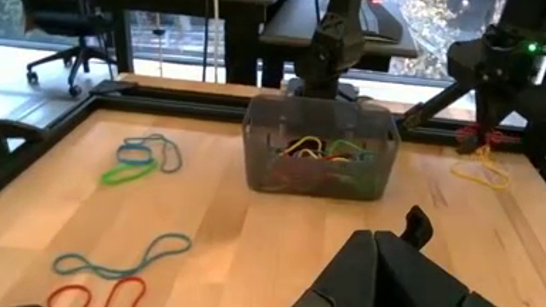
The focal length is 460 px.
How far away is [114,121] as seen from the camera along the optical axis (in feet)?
2.430

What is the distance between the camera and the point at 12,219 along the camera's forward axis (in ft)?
1.684

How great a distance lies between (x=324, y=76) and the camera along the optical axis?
0.694m

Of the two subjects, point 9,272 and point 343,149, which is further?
point 343,149

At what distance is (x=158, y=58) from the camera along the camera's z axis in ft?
10.077

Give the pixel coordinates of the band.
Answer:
[482, 164]

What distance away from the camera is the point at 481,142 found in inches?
25.22

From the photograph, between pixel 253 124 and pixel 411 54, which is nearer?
pixel 253 124

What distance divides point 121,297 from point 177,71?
2767mm

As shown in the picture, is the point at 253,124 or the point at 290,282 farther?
the point at 253,124

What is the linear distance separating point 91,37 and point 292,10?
236.3 cm

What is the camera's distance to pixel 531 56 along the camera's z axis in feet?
1.675

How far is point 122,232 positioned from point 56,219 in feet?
0.253

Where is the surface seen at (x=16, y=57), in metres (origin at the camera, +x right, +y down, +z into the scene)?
(-1.859, -0.696, 3.553)

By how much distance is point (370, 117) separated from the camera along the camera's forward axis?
2.137 ft

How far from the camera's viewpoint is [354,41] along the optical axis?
0.679 m

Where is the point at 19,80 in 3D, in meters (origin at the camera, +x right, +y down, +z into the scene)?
(-1.665, -0.480, 3.212)

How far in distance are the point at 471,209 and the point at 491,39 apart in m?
0.214
